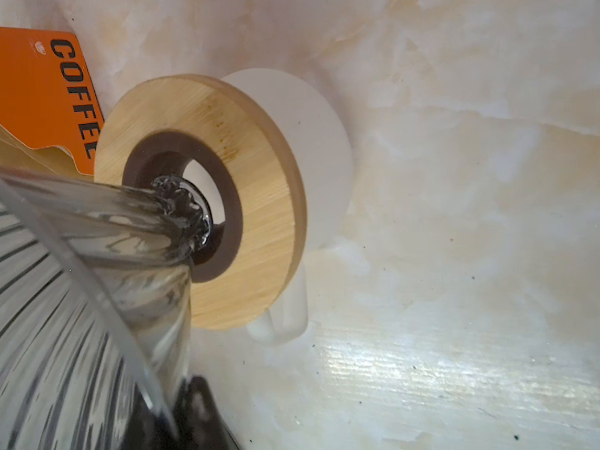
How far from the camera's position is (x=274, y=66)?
22.7 cm

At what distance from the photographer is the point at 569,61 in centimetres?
19.0

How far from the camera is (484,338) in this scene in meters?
0.241

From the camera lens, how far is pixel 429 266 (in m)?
0.237

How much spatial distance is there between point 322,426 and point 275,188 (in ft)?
0.677

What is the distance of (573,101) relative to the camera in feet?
0.640

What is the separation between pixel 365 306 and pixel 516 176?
0.096 metres

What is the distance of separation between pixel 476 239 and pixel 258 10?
0.153 m

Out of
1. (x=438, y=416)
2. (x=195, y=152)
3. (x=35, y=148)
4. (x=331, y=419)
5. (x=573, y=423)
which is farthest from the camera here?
(x=331, y=419)

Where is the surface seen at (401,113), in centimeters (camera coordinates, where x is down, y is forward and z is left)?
(-5.2, 21.6, -4.6)

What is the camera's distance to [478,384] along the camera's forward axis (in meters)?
0.250

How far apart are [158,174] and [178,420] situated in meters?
0.099

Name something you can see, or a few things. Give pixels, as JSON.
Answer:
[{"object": "clear ribbed glass dripper", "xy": [18, 277]}, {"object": "white mug", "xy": [312, 126]}]

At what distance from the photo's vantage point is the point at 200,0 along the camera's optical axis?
0.227 metres

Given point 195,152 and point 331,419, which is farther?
point 331,419

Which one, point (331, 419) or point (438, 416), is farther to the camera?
point (331, 419)

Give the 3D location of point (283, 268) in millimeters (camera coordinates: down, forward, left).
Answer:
(14, 150, 7)

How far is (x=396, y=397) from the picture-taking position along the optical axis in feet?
0.888
